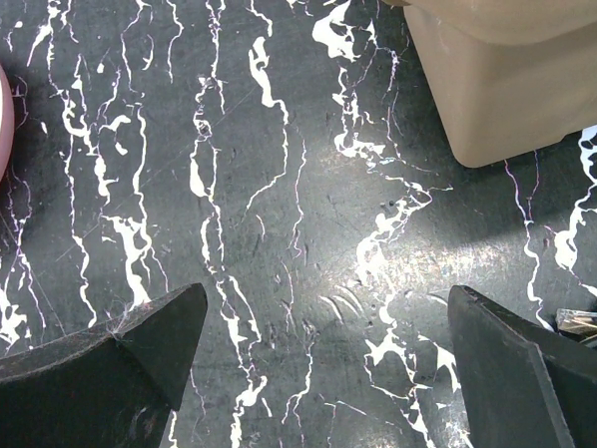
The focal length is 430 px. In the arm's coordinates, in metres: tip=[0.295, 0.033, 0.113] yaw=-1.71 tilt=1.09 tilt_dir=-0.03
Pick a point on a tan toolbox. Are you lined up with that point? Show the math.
Tan toolbox: at (542, 67)
Spot straight below the gripper: (368, 310)
Error right in the image ~ 0.078 m
Error up in the image ~ 0.072 m
Image right, in the arm's axes = (cos(yaw), sin(yaw)) = (cos(-1.71), sin(-1.71)) = (-0.139, -0.990)
Image up, in the arm's axes = (-sin(yaw), cos(yaw)) = (0.990, -0.139)
Move = error right * image right + error up * image up = 0.078 * (-0.139, -0.990) + 0.072 * (0.990, -0.139) = (0.060, -0.087) m
Goal = tip + move = (0.295, 0.033) + (0.060, -0.087) = (0.355, -0.054) m
Length of the move = sqrt(0.060**2 + (-0.087)**2) = 0.106 m
Lined up (within 0.02 m)? 0.106 >= 0.02, so no
